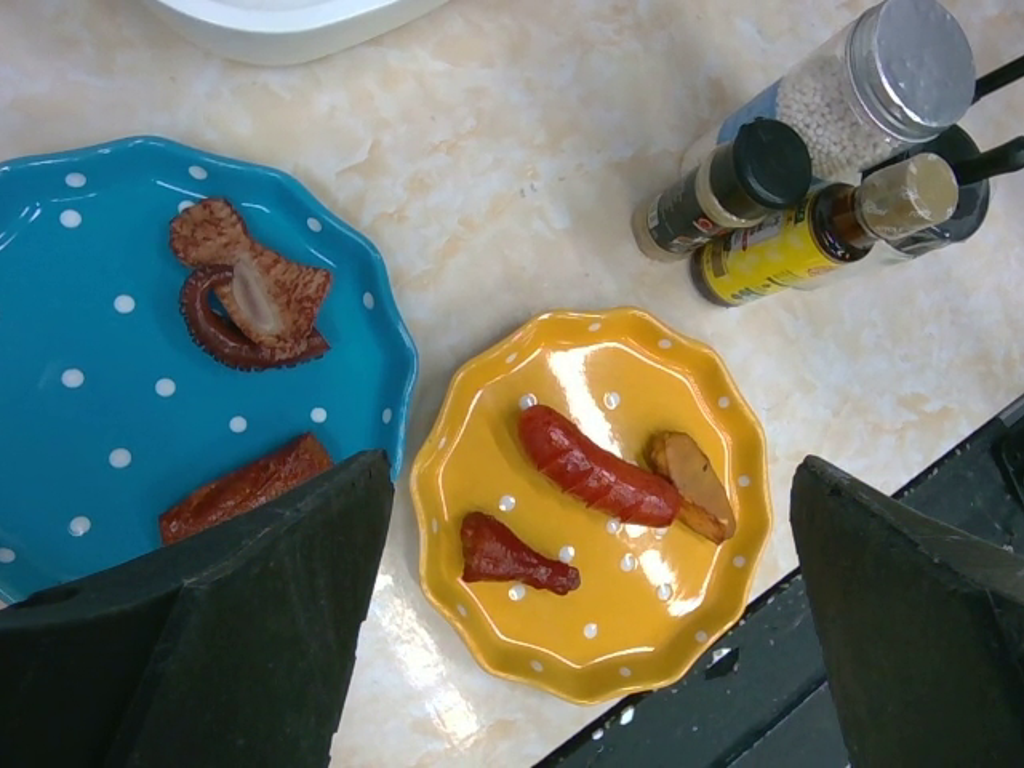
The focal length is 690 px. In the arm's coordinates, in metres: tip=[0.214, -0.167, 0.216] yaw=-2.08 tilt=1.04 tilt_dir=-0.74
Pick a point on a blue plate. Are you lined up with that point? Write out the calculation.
Blue plate: pixel (71, 416)
Going straight down, the gripper lands at: (438, 475)
Offset right in the image ~ -0.148 m
Offset up in the image ~ 0.023 m
Image right, in the arm's axes = (cos(yaw), sin(yaw)) = (cos(-2.08), sin(-2.08)) = (-0.487, -0.873)
Image up, in the arm's axes = (-sin(yaw), cos(yaw)) = (0.873, -0.487)
Move = offset right * image right + offset up * image up = -0.148 * (-0.487, -0.873) + 0.023 * (0.873, -0.487) = (0.092, 0.118) m
Goal = tip + move = (0.214, -0.167) + (0.092, 0.118) = (0.306, -0.049) m
Distance to move = sqrt(0.092**2 + 0.118**2) = 0.150 m
Lined up (within 0.02 m)? 0.150 >= 0.02, so no
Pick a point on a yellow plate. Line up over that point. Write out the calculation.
Yellow plate: pixel (599, 644)
Going straight down, the gripper lands at: (438, 475)
Offset right in the image ~ 0.086 m
Offset up in the image ~ -0.086 m
Image right, in the arm's axes = (cos(yaw), sin(yaw)) = (cos(-2.08), sin(-2.08)) = (-0.487, -0.873)
Image up, in the arm's axes = (-sin(yaw), cos(yaw)) = (0.873, -0.487)
Move = offset right * image right + offset up * image up = 0.086 * (-0.487, -0.873) + (-0.086) * (0.873, -0.487) = (-0.117, -0.033) m
Goal = tip + move = (0.214, -0.167) + (-0.117, -0.033) = (0.097, -0.200) m
Distance to move = sqrt((-0.117)**2 + (-0.033)**2) = 0.122 m
Lined up before moving (within 0.02 m)? 0.122 >= 0.02, so no
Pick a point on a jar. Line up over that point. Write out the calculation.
Jar: pixel (876, 92)
Going straight down, the gripper lands at: (438, 475)
Offset right in the image ~ 0.146 m
Offset up in the image ~ 0.150 m
Image right, in the arm's axes = (cos(yaw), sin(yaw)) = (cos(-2.08), sin(-2.08)) = (-0.487, -0.873)
Image up, in the arm's axes = (-sin(yaw), cos(yaw)) = (0.873, -0.487)
Move = offset right * image right + offset up * image up = 0.146 * (-0.487, -0.873) + 0.150 * (0.873, -0.487) = (0.060, -0.201) m
Goal = tip + move = (0.214, -0.167) + (0.060, -0.201) = (0.274, -0.368) m
Distance to move = sqrt(0.060**2 + (-0.201)**2) = 0.210 m
Lined up before moving (within 0.02 m)? 0.210 >= 0.02, so no
